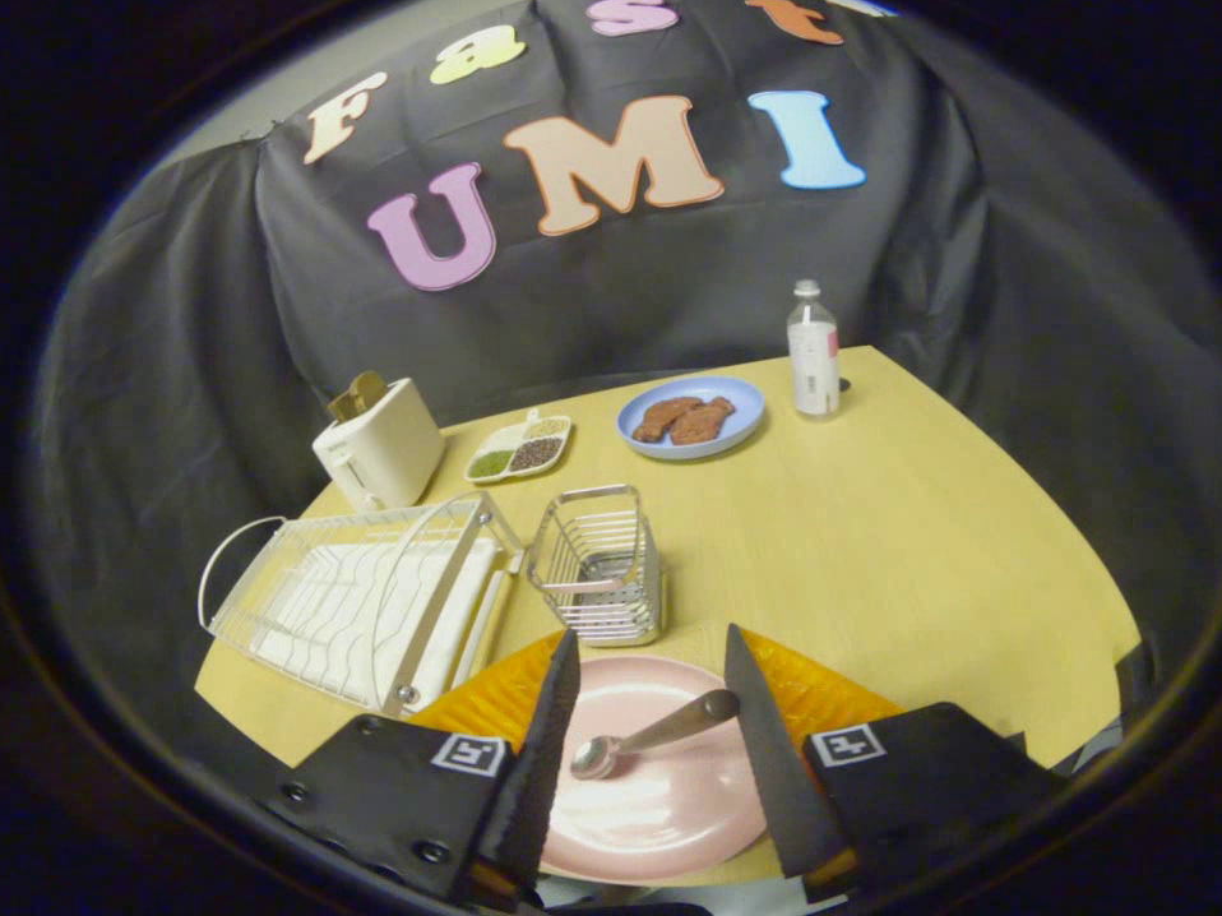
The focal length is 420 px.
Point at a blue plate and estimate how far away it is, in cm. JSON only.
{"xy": [702, 388], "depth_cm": 63.9}
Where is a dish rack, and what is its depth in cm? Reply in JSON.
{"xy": [356, 611], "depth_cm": 38.0}
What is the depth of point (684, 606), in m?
0.346
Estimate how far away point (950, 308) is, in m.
0.649
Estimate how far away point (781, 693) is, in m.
0.096
